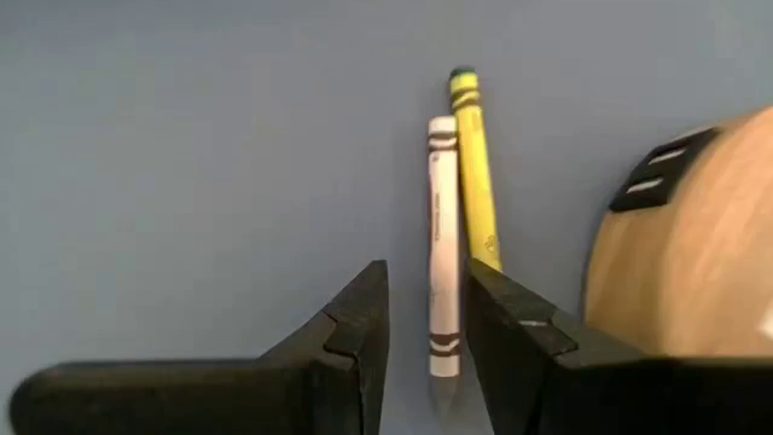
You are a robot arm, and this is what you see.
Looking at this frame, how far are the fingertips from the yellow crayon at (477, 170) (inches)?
Approximately 1.5 inches.
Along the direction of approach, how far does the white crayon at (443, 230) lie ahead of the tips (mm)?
Approximately 12 millimetres.
